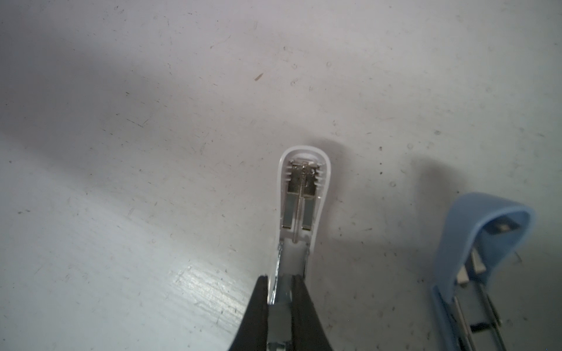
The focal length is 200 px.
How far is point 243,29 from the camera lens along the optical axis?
169mm

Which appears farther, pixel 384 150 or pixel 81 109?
pixel 81 109

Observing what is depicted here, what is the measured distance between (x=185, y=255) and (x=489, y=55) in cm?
26.1

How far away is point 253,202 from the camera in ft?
0.453

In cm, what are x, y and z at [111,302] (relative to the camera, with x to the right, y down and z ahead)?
(-11.3, 8.2, 13.2)

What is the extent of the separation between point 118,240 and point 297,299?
13.7cm

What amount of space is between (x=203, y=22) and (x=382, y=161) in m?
0.185

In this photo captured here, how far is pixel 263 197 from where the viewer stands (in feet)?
0.453

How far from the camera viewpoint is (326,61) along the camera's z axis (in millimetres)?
157

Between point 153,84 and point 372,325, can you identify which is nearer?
point 372,325

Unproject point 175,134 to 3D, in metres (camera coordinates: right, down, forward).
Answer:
(-0.081, -0.027, 0.153)

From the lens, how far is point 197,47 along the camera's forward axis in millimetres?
169

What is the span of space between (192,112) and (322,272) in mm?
145

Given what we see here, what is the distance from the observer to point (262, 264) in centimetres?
13.0

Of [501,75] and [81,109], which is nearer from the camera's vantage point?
[501,75]

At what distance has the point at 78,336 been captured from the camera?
12.9 cm

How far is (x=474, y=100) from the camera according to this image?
14.2cm

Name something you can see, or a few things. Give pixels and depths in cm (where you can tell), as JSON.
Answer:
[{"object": "white stapler", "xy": [303, 194]}, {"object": "blue stapler", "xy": [486, 218], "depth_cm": 7.7}]
